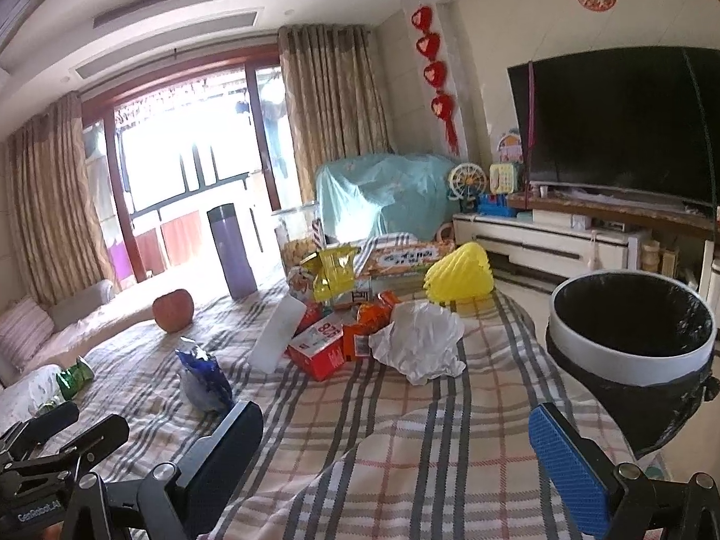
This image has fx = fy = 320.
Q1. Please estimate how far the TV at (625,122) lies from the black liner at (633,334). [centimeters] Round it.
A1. 128 cm

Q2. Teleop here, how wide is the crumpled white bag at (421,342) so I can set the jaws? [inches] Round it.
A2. 3 in or so.

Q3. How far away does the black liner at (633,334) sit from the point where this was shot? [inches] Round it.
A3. The camera is 13 in from the black liner at (633,334).

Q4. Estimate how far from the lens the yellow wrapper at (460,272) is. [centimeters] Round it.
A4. Somewhere near 35 cm.

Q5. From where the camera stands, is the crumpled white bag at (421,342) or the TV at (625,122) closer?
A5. The crumpled white bag is closer.

